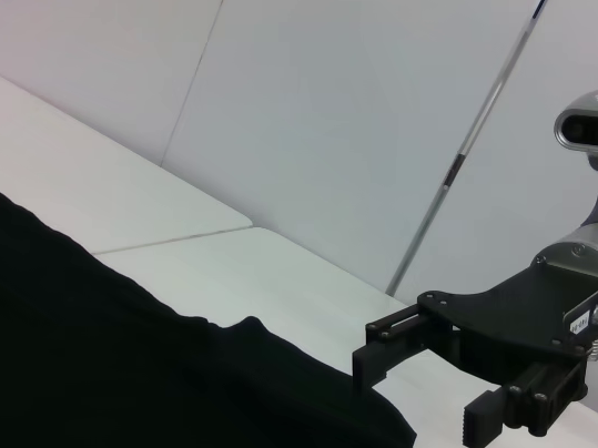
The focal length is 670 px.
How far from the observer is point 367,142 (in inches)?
34.41

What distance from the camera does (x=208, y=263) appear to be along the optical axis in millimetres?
703

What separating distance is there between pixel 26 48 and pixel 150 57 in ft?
0.734

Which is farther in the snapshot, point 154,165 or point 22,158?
point 154,165

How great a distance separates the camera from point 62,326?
17.85 inches

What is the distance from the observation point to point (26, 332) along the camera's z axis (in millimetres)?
430

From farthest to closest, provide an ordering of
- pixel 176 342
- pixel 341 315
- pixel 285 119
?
1. pixel 285 119
2. pixel 341 315
3. pixel 176 342

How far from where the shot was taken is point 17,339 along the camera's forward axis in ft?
1.371

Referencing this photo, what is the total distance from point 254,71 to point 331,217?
225 mm

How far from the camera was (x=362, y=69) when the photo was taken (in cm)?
86.7

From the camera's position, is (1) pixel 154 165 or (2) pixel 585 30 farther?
(1) pixel 154 165

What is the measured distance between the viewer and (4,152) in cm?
74.0

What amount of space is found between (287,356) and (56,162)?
40.5cm

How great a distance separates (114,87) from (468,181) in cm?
53.1

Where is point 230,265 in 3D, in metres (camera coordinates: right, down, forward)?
(-0.074, 0.045, 0.724)

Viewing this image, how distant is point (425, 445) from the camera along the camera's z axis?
53.4 centimetres

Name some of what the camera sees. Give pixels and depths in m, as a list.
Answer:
- shirt [57, 382]: 0.395 m

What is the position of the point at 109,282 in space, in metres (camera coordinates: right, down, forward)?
(-0.153, 0.047, 0.540)
